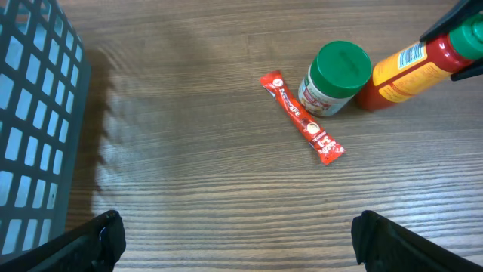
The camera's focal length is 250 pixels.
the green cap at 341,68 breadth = 2.4 inches
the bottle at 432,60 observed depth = 9.9 inches
